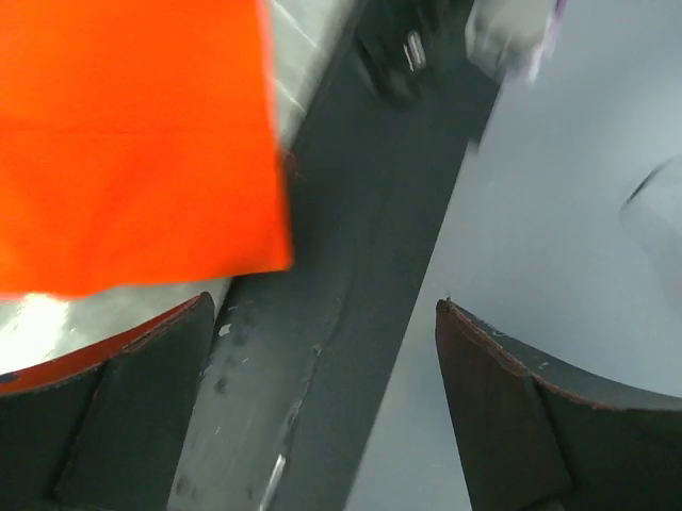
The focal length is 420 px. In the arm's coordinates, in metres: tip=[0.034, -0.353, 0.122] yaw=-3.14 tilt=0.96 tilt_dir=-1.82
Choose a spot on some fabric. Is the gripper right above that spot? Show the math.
Fabric: pixel (141, 170)
Spot straight below the gripper: (270, 293)
Offset right in the image ≈ -0.072 m
Offset up in the image ≈ 0.066 m
Image right, in the arm's axes = (cos(yaw), sin(yaw)) = (cos(-3.14), sin(-3.14)) = (-1.000, -0.002)
Image up, in the arm's axes = (-sin(yaw), cos(yaw)) = (0.002, -1.000)
Move = offset right × image right + offset up × image up = -0.072 × (-1.000, -0.002) + 0.066 × (0.002, -1.000) = (0.072, -0.066) m
Goal = tip + move = (0.034, -0.353) + (0.072, -0.066) = (0.106, -0.419) m
Length of the move = √(0.072² + (-0.066)²) = 0.098 m
Lined up (within 0.02 m)? 0.098 ≥ 0.02, so no
